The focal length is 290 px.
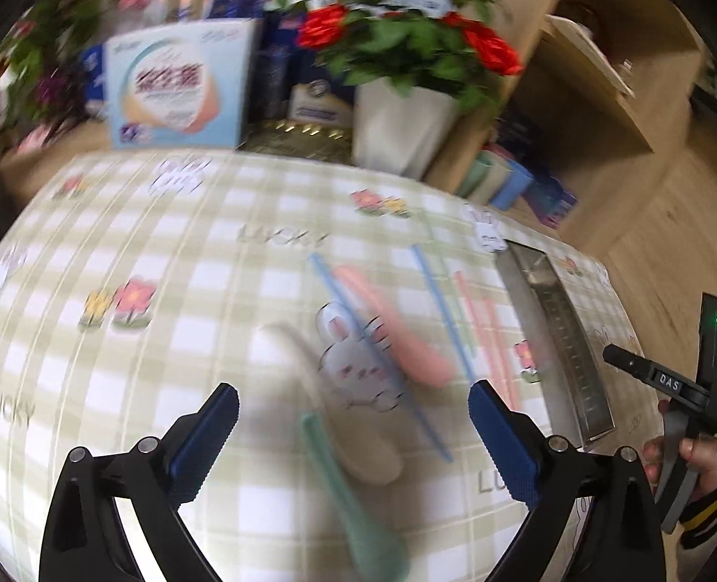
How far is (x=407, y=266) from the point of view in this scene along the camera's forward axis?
32.0 centimetres

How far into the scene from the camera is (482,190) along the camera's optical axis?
0.51m

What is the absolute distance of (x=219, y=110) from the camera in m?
0.37

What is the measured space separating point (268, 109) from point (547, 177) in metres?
0.69

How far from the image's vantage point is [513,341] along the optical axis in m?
0.30

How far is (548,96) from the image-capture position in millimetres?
556

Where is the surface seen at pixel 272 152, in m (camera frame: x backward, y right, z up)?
(-0.445, -0.147, 0.239)

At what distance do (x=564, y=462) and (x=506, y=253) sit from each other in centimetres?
34.4

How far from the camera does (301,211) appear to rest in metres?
0.33

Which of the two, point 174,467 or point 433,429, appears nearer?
point 174,467

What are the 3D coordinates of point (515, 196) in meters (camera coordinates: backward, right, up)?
(-0.539, 0.338, 0.205)

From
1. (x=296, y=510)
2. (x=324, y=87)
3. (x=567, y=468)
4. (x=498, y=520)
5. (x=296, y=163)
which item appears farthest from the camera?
(x=324, y=87)

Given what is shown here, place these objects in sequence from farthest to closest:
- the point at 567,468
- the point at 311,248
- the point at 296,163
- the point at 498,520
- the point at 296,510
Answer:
the point at 296,163
the point at 311,248
the point at 498,520
the point at 296,510
the point at 567,468

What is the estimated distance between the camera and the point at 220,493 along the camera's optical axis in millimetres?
139

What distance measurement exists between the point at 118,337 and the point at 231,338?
0.10 metres

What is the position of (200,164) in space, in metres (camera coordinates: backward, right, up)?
(-0.337, -0.219, 0.180)

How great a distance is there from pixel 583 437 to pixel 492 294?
0.21m

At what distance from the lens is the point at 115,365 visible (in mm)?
161

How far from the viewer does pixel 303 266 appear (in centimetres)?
27.6

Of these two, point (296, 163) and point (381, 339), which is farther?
point (296, 163)

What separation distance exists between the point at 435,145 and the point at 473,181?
0.10 m

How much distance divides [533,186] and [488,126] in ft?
1.38
